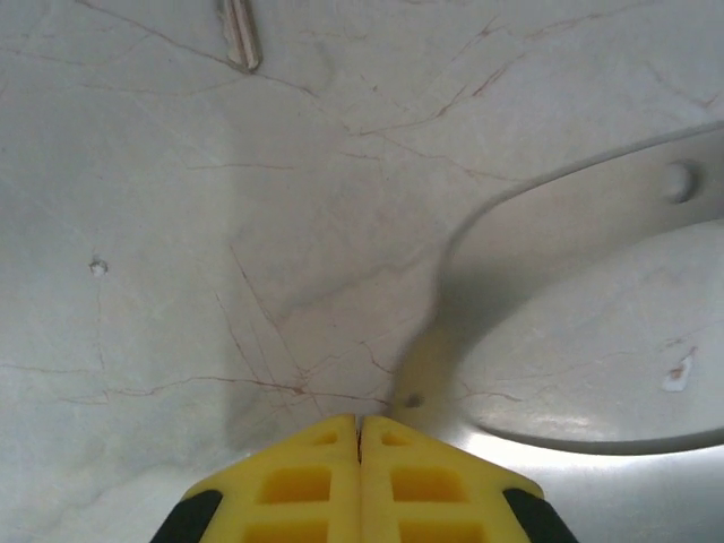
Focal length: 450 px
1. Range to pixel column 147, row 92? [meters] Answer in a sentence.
The estimated depth of pixel column 147, row 92 from the camera is 0.095 m.
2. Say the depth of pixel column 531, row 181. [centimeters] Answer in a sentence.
From the viewpoint of this photo, pixel column 531, row 181 is 9.6 cm away.
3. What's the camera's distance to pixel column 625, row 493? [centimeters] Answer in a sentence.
Measured from the camera, pixel column 625, row 493 is 10.5 cm away.
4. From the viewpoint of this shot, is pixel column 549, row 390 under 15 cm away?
Yes.
